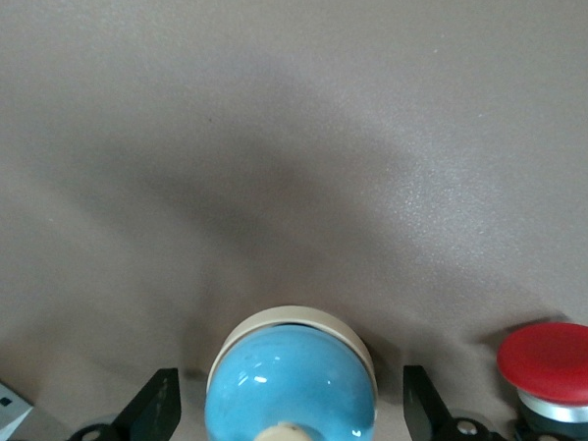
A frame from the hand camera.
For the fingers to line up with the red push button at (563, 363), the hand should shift 9cm to the right.
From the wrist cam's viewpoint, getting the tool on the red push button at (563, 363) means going up.
